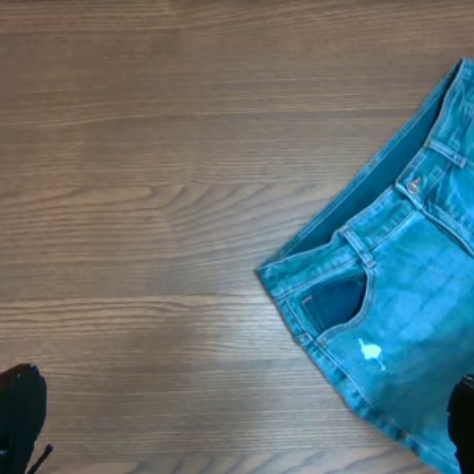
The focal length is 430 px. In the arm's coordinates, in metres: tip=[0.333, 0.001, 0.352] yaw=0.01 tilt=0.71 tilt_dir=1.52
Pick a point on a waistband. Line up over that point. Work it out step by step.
Waistband: at (296, 265)
Going straight down, the gripper lands at: (229, 355)
Gap right in the image ≈ 0.070 m
Gap up in the image ≈ 0.094 m
Image right, in the arm's axes = (cos(yaw), sin(yaw)) = (cos(0.01), sin(0.01)) = (1.000, 0.010)
Image up, in the arm's axes = (-sin(yaw), cos(yaw)) = (-0.010, 1.000)
Move = gap right × image right + gap up × image up = 0.070 × (1.000, 0.010) + 0.094 × (-0.010, 1.000) = (0.069, 0.095) m
Target = tip + move = (0.333, 0.001) + (0.069, 0.095) = (0.402, 0.096) m
Length of the move = √(0.069² + 0.095²) = 0.117 m
Lined up already (within 0.02 m)? 0.117 ≥ 0.02, so no
